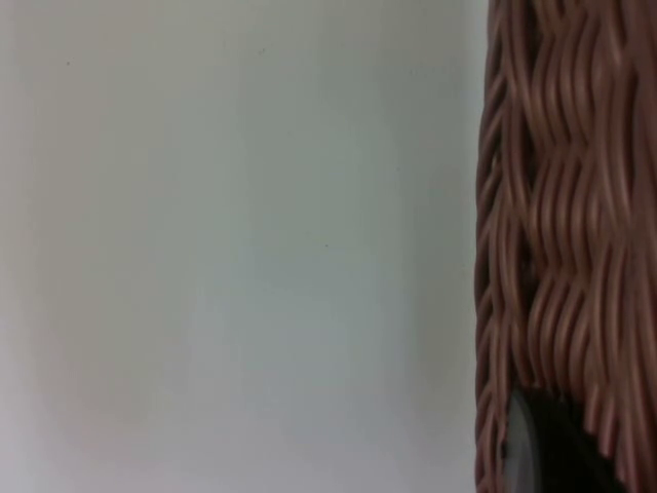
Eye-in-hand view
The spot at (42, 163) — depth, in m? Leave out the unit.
0.247

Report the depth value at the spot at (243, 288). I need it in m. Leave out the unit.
0.286

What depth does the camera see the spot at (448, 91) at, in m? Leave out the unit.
0.333

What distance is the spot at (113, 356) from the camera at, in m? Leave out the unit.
0.262

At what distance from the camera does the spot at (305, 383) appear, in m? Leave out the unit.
0.302

